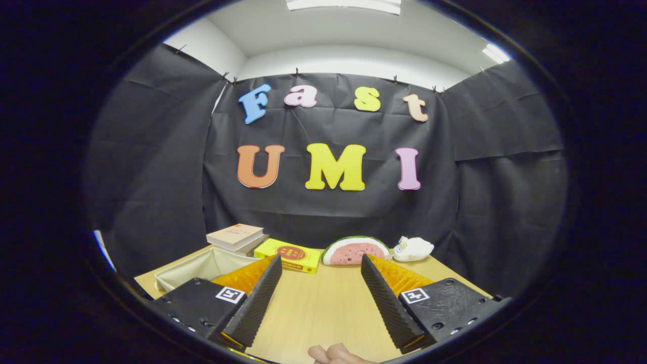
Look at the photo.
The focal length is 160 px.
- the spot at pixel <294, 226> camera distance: 94 centimeters
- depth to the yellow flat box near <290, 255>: 61 centimeters
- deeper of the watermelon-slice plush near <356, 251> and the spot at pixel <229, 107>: the spot at pixel <229, 107>
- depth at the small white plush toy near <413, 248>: 60 centimeters
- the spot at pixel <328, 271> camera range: 58 centimeters
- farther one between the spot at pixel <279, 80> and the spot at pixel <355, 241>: the spot at pixel <279, 80>
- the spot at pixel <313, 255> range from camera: 65 centimeters
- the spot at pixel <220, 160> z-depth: 96 centimeters
